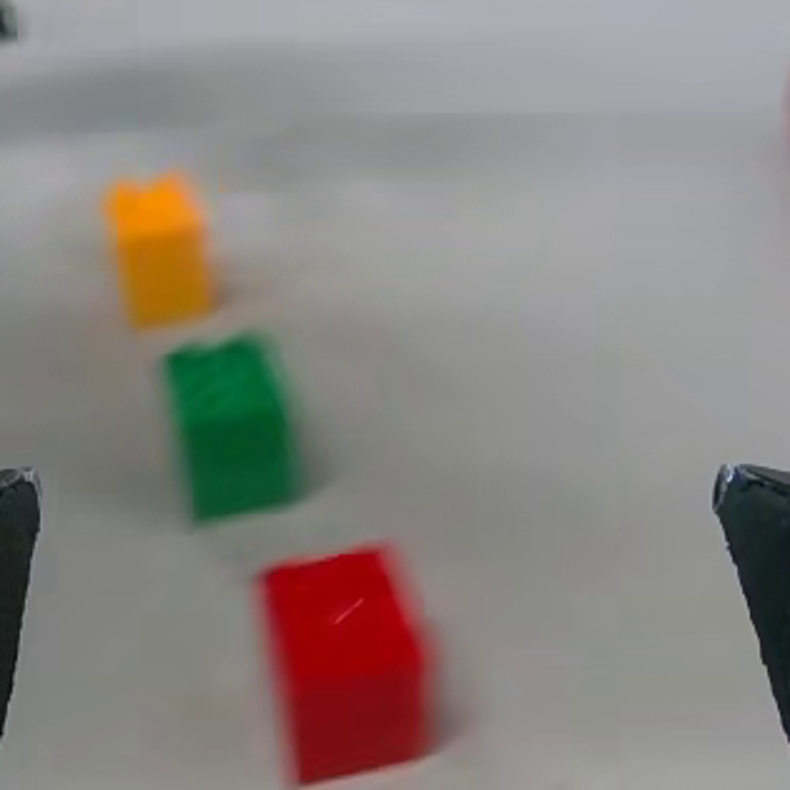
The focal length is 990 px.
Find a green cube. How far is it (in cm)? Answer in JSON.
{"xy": [229, 405], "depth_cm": 23.7}
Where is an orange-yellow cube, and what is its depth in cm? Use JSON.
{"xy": [156, 219], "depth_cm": 30.6}
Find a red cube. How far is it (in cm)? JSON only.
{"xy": [352, 650], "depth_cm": 18.1}
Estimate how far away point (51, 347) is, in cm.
31.2
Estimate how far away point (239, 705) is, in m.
0.210
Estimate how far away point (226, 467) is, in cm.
24.3
